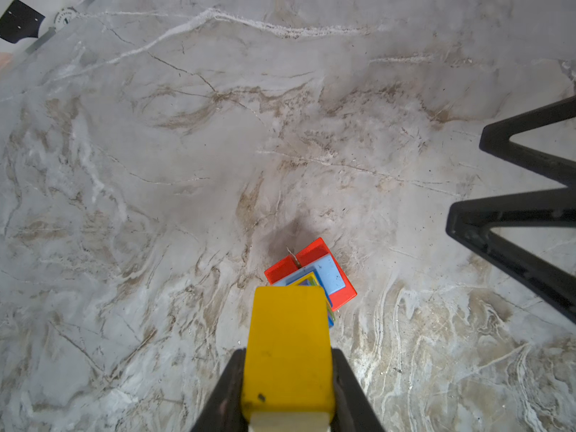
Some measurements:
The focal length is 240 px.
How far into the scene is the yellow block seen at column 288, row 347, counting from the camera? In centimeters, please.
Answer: approx. 8.4 centimeters
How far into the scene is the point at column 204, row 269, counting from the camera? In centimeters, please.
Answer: approx. 28.3 centimeters
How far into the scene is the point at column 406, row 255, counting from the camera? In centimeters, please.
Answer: approx. 25.9 centimeters
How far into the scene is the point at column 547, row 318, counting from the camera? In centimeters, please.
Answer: approx. 24.0 centimeters
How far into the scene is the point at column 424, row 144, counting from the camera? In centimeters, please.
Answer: approx. 26.8 centimeters
